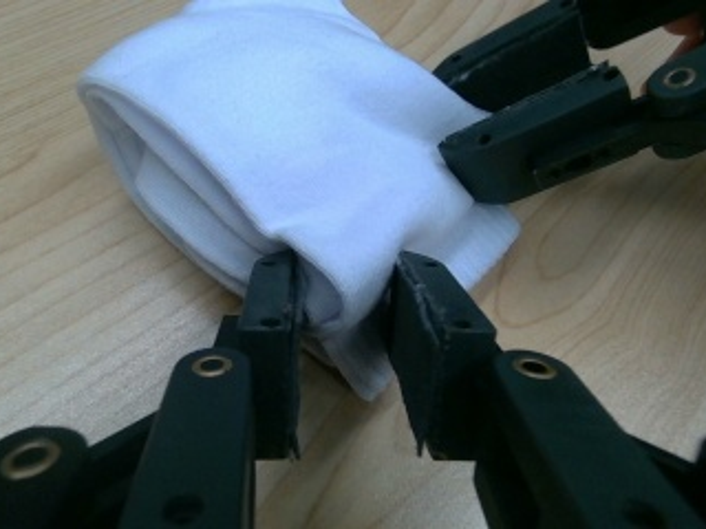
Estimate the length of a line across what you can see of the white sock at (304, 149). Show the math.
Physical size ≈ 6.3 cm
Edge pixels: (206, 272), (387, 47)
Size in pixels = √((387 - 206)² + (272 - 47)²) = 289 px
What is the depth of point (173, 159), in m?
0.09
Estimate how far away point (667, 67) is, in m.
0.09
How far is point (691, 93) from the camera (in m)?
0.09
